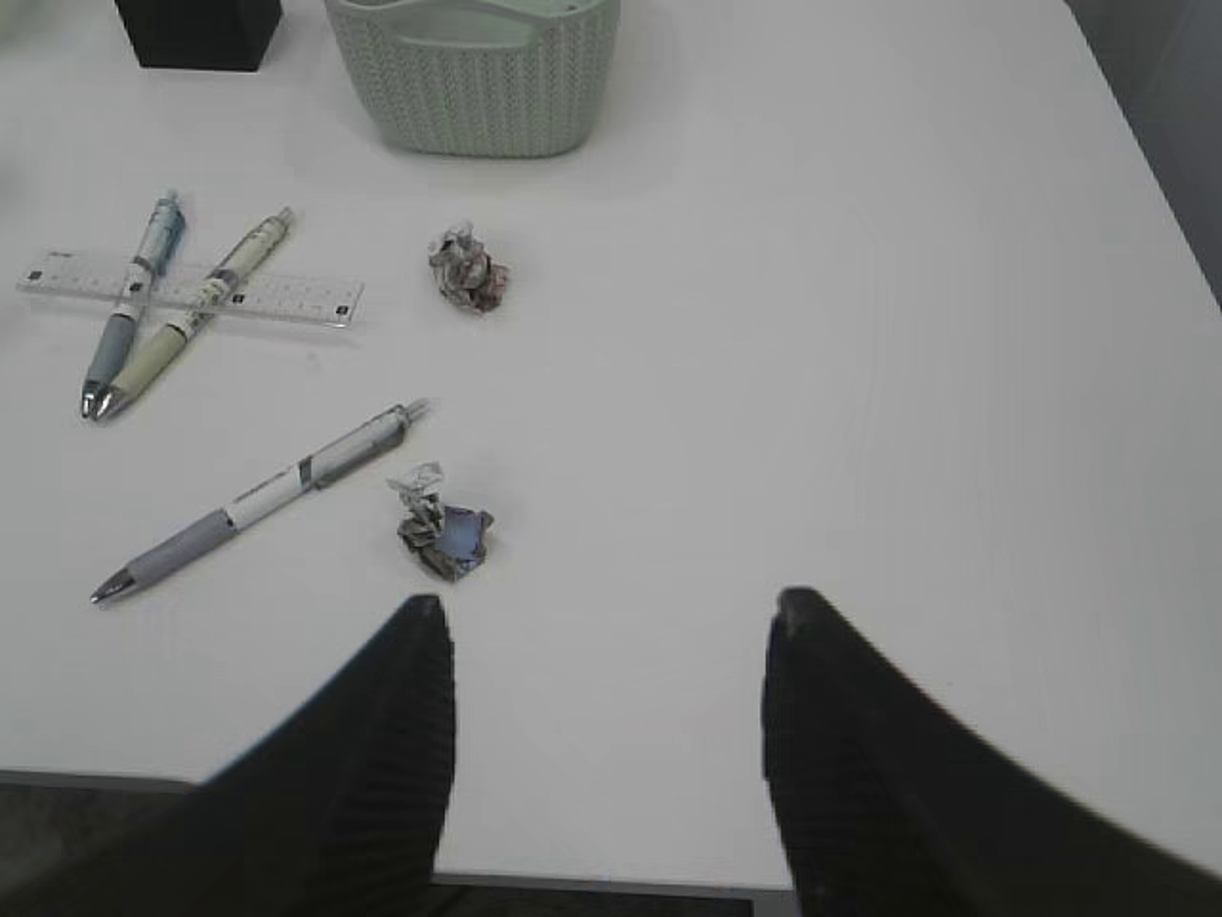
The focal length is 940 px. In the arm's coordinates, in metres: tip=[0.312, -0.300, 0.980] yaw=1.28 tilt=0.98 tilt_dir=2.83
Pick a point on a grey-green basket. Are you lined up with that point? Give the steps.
Grey-green basket: at (461, 77)
Spot straight below the gripper: (576, 856)
Gap right in the image: about -0.060 m
Gap up in the image: about 0.357 m
Image right, in the arm's axes = (cos(yaw), sin(yaw)) = (cos(1.28), sin(1.28)) = (0.287, 0.958)
Image up, in the arm's axes = (-sin(yaw), cos(yaw)) = (-0.958, 0.287)
Move = gap right * image right + gap up * image up = -0.060 * (0.287, 0.958) + 0.357 * (-0.958, 0.287) = (-0.359, 0.045) m
Target = tip + move = (0.312, -0.300) + (-0.359, 0.045) = (-0.047, -0.255) m
Length of the move = sqrt((-0.359)^2 + 0.045^2) = 0.362 m
Lined up (within 0.02 m)? 0.362 >= 0.02, so no
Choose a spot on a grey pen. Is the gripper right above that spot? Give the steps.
Grey pen: at (167, 224)
Spot straight below the gripper: (576, 856)
Gap right in the image: about -0.208 m
Gap up in the image: about 0.298 m
Image right, in the arm's axes = (cos(yaw), sin(yaw)) = (cos(1.28), sin(1.28)) = (0.287, 0.958)
Image up, in the arm's axes = (-sin(yaw), cos(yaw)) = (-0.958, 0.287)
Move = gap right * image right + gap up * image up = -0.208 * (0.287, 0.958) + 0.298 * (-0.958, 0.287) = (-0.345, -0.114) m
Target = tip + move = (0.312, -0.300) + (-0.345, -0.114) = (-0.033, -0.414) m
Length of the move = sqrt((-0.345)^2 + (-0.114)^2) = 0.363 m
Lined up (within 0.02 m)? 0.363 >= 0.02, so no
